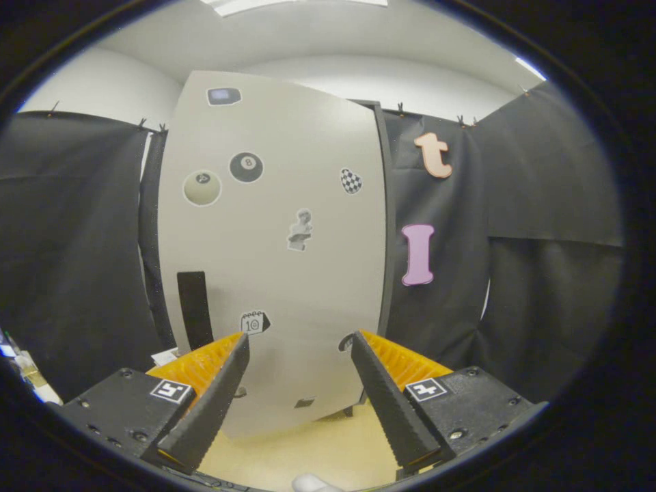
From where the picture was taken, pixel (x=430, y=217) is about 946 mm away.
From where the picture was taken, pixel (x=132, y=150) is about 714 mm away.
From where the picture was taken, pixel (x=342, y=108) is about 338 mm away.
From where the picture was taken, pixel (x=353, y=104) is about 357 mm away.
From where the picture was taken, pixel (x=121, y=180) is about 683 mm away.
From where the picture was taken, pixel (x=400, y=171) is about 940 mm away.
